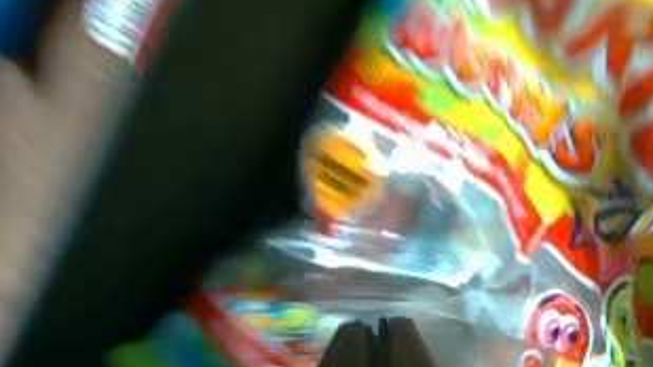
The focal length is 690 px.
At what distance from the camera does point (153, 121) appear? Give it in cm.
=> 14.2cm from the camera.
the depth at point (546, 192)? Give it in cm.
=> I'd say 13.2cm.
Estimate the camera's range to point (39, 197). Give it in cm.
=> 24.3cm or so.
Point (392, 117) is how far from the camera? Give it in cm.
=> Depth: 15.6cm.
